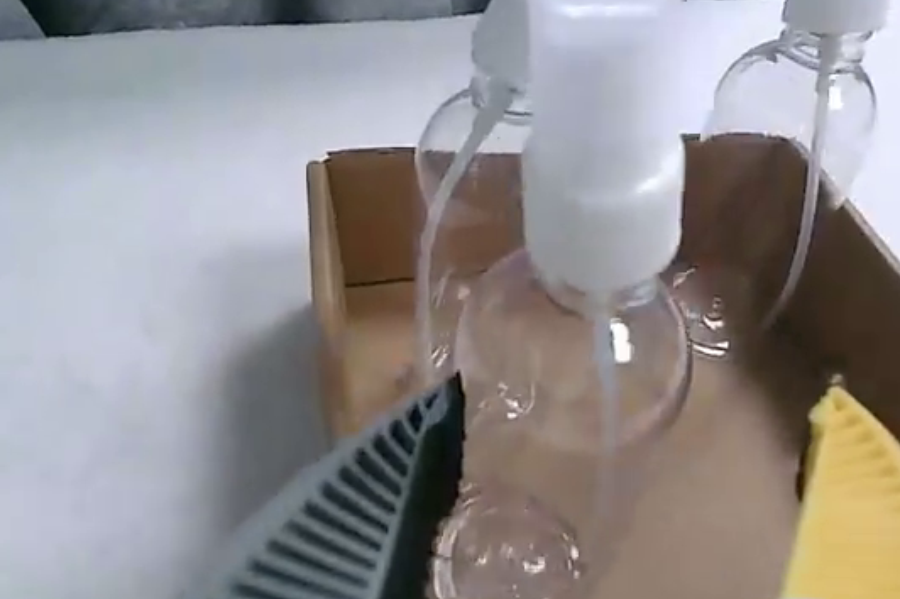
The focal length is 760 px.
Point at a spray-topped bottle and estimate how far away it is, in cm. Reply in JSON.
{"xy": [801, 88], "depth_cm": 18.7}
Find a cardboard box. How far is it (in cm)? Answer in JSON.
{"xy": [691, 582], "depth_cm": 19.1}
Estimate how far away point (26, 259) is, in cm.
24.0
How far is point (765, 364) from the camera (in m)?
0.244
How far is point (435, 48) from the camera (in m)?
0.359
